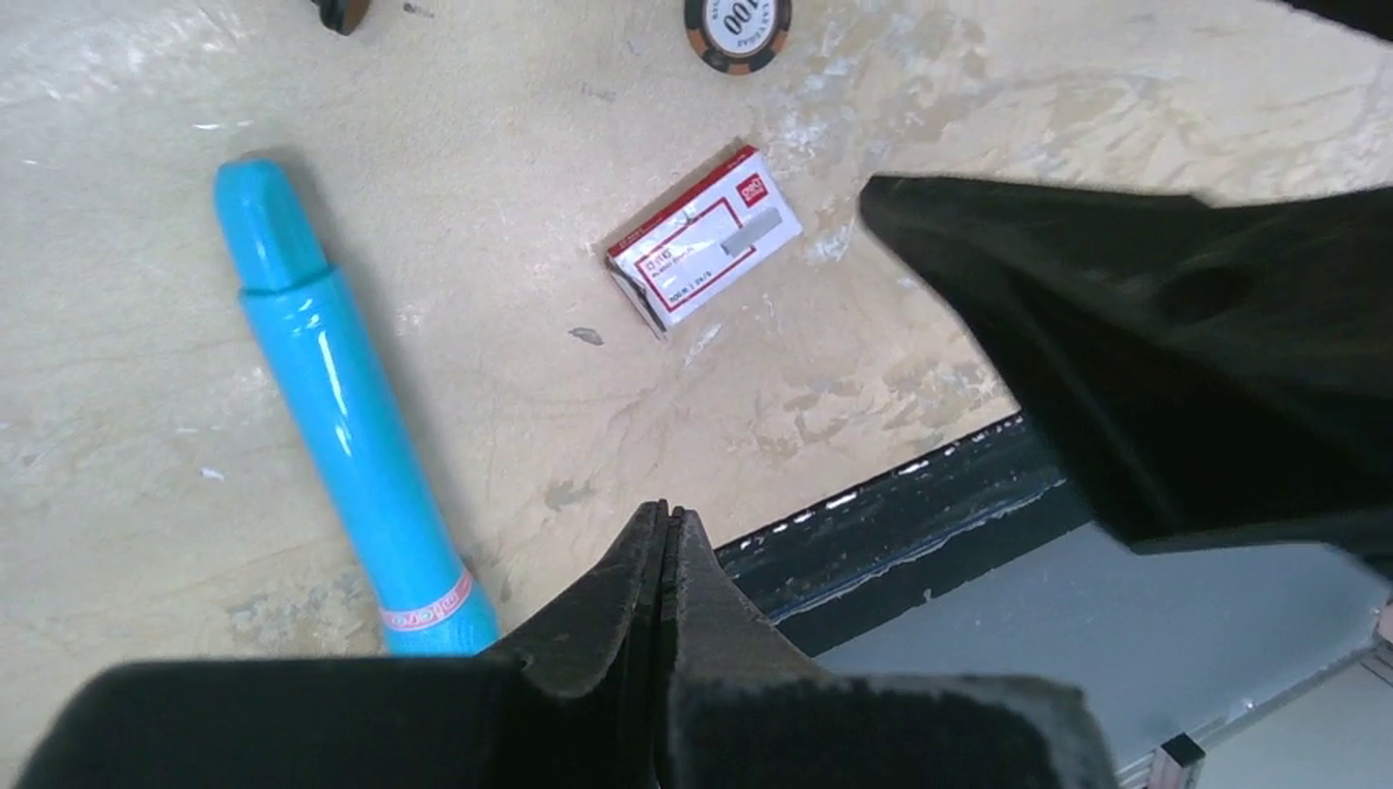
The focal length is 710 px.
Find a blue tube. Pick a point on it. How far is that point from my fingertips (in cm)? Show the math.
Where the fingertips would meet: pixel (669, 517), depth ≈ 14.8 cm
Blue tube: pixel (298, 299), depth ≈ 21.4 cm
Ahead = object depth - fingertip depth = 21.4 - 14.8 = 6.6 cm
Right of the fingertips ≈ -11.7 cm
Down from the fingertips ≈ -5.5 cm
Total distance = √(ahead² + right² + down²) = √(6.6² + (-11.7)² + (-5.5)²) = 14.5 cm
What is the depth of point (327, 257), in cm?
23.8
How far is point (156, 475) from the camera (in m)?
0.252
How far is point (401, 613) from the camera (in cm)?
27.2
